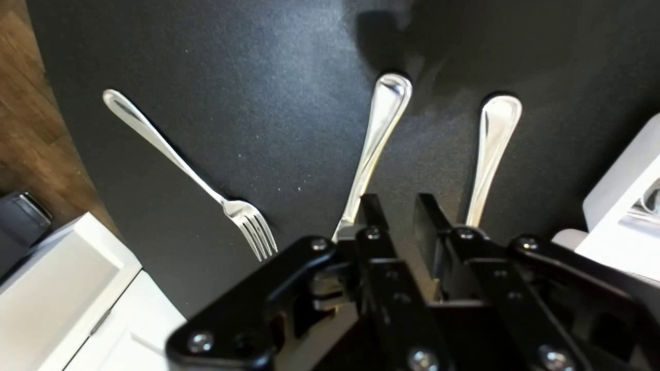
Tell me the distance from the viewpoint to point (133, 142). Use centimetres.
29 centimetres
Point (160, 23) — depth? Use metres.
0.23 metres
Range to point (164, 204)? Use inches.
12 inches
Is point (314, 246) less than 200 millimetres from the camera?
yes
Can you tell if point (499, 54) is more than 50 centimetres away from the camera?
no
